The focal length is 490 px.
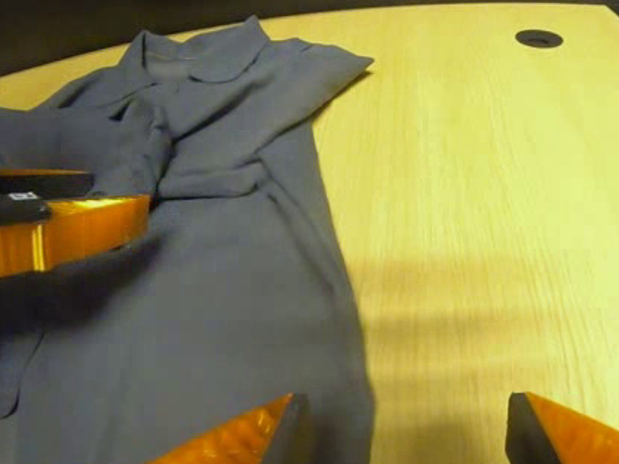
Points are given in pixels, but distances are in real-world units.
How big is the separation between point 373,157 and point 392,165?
1.8 centimetres

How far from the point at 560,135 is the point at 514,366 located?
21.4cm

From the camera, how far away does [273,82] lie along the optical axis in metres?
0.42

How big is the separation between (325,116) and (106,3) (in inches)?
17.47

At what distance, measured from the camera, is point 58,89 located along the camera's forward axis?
596 mm

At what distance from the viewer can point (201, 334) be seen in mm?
262

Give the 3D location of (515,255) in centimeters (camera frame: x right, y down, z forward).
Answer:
(11.6, 1.7, 25.1)

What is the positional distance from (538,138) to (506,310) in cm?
17.1

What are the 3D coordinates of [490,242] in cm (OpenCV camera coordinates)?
(10.4, 0.8, 26.2)

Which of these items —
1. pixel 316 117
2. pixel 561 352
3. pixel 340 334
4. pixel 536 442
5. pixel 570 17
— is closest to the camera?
pixel 536 442

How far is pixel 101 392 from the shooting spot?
244 millimetres

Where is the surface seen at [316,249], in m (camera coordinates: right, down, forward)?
(0.004, 0.011, 0.261)

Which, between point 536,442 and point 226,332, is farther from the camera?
point 226,332

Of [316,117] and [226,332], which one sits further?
[316,117]

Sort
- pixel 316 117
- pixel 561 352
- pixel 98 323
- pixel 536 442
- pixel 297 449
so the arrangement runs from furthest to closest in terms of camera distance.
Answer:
pixel 316 117
pixel 98 323
pixel 561 352
pixel 297 449
pixel 536 442

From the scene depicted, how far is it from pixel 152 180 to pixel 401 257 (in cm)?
21.3

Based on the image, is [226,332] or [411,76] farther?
[411,76]

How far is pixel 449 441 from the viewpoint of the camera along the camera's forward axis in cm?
18.8

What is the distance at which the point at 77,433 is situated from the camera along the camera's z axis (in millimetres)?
225

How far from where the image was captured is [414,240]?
0.908ft

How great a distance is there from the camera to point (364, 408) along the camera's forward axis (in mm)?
208

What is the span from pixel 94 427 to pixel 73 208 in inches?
5.33

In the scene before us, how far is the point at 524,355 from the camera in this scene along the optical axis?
0.21 meters
